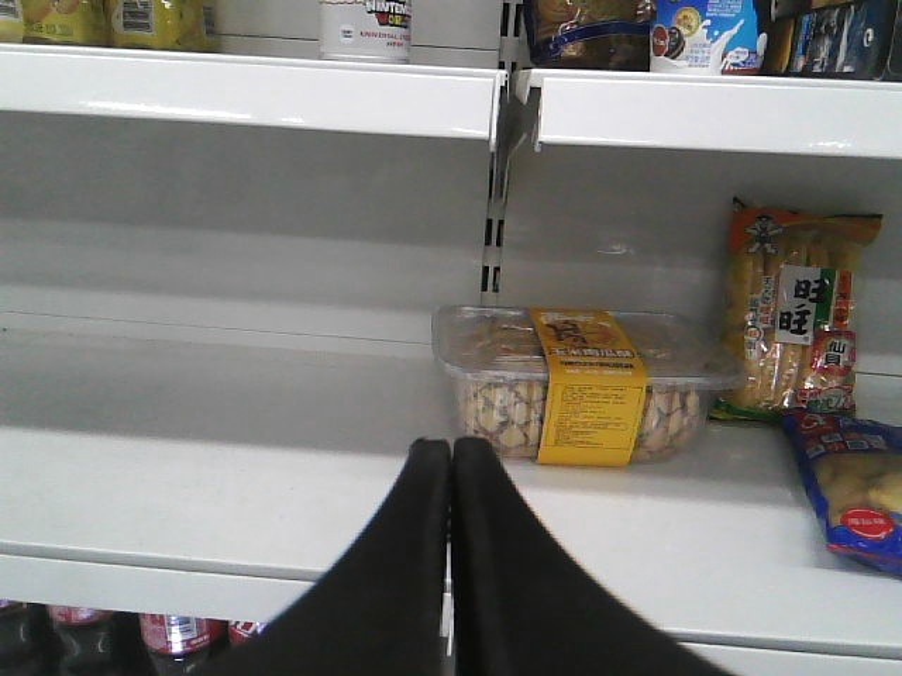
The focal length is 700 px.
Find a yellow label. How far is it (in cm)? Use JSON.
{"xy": [596, 369], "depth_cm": 51.1}
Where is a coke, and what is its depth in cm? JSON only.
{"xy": [179, 641], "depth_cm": 61.6}
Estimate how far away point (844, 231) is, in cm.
63.0
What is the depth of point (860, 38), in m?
0.338
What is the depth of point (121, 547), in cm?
44.5
